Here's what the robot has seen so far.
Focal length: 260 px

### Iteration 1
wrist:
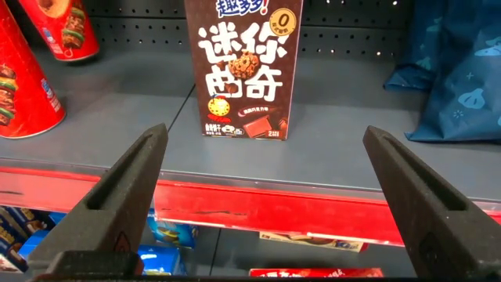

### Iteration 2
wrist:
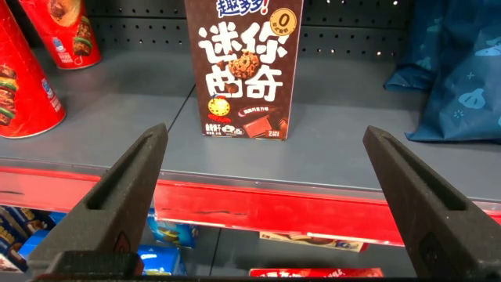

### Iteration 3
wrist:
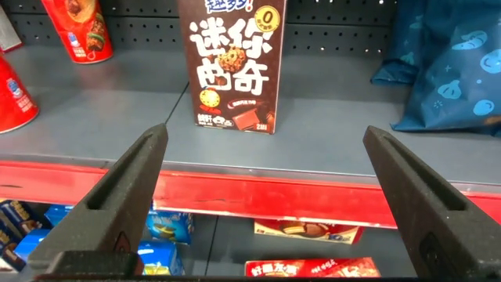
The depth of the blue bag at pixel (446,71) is twenty-seven centimetres.
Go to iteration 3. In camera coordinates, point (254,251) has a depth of sixty-four centimetres.
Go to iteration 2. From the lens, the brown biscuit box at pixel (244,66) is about twenty-four centimetres away.
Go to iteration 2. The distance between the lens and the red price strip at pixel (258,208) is twenty-four centimetres.
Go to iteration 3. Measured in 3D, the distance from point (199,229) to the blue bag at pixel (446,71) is sixty-two centimetres.
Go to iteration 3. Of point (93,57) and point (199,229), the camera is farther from point (199,229).
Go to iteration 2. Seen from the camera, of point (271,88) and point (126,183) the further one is point (271,88).
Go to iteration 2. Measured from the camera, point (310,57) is forty-seven centimetres away.
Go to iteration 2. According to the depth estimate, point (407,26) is forty-three centimetres from the camera.
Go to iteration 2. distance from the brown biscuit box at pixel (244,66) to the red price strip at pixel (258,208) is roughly thirteen centimetres
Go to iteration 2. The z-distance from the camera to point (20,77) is twenty-six centimetres.
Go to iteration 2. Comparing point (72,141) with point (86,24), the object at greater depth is point (86,24).
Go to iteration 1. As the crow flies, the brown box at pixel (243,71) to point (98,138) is eighteen centimetres.
